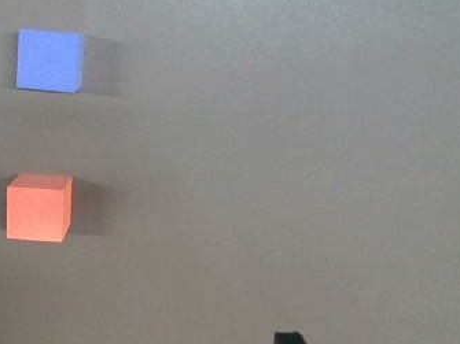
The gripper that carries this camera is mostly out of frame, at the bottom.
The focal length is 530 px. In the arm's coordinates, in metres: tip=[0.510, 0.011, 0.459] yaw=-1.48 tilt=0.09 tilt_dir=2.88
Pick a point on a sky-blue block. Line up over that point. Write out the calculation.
Sky-blue block: pixel (50, 55)
Spot straight below the gripper: (152, 121)
Offset right in the picture ≈ -0.102 m
Offset up in the picture ≈ 0.078 m
Picture right, in the arm's axes = (cos(yaw), sin(yaw)) = (cos(-1.48), sin(-1.48)) = (0.091, -0.996)
Picture up, in the arm's axes = (-sin(yaw), cos(yaw)) = (0.996, 0.091)
Move = offset right × picture right + offset up × picture up = -0.102 × (0.091, -0.996) + 0.078 × (0.996, 0.091) = (0.068, 0.109) m
New position = tip + move = (0.510, 0.011) + (0.068, 0.109) = (0.578, 0.120) m
Length of the move = √(0.068² + 0.109²) = 0.128 m
Lined up already (within 0.02 m)? 0.128 ≥ 0.02, so no
